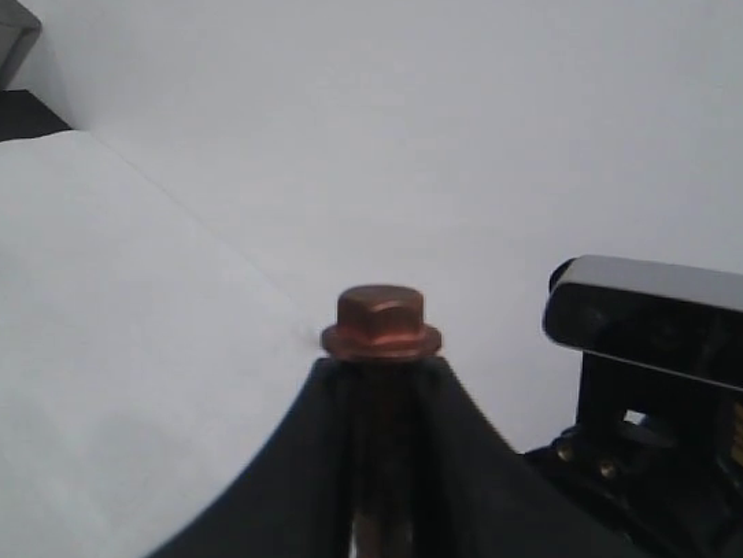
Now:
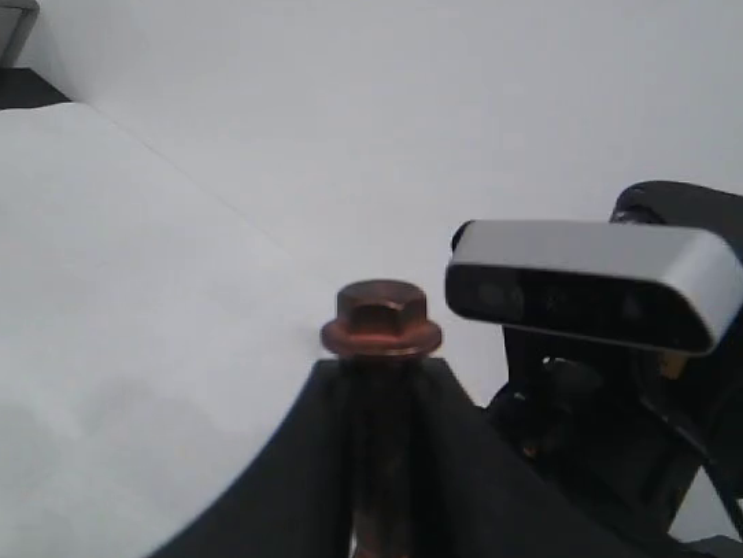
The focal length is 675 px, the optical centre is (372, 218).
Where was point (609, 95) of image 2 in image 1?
[634, 168]
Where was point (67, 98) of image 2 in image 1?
[67, 124]
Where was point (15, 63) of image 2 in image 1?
[11, 84]
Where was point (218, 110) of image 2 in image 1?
[230, 149]
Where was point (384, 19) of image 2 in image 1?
[413, 74]
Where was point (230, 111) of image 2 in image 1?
[243, 152]
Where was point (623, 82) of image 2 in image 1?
[649, 157]
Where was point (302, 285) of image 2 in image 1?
[306, 336]
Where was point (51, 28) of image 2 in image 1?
[52, 47]
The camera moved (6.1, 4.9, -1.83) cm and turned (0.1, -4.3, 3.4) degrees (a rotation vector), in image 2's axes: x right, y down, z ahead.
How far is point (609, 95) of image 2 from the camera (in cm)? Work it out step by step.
Same point in image 1: (634, 168)
Lens distortion: small
With the camera's turn undone = (634, 168) rotated by (-0.1, 4.3, -3.4) degrees = (691, 150)
Parallax in x = 691 - 609 = 82 px
Pixels from centre = 691 - 372 = 319 px
Depth = (focal length * move right - pixels from centre * move ahead) / parallax = (675 * 6.1 - 319 * (-1.83)) / 82 = (4117.5 - (-583.77)) / 82 = 4701.27 / 82 = 57.3 cm
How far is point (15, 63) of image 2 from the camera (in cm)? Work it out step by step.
Same point in image 1: (11, 84)
Lens distortion: small
With the camera's turn undone = (11, 84) rotated by (-0.1, 4.3, -3.4) degrees = (67, 109)
Parallax in x = 67 - 15 = 52 px
Pixels from centre = 67 - 372 = -305 px
Depth = (focal length * move right - pixels from centre * move ahead) / parallax = (675 * 6.1 - (-305) * (-1.83)) / 52 = (4117.5 - 558.15) / 52 = 3559.35 / 52 = 68.4 cm
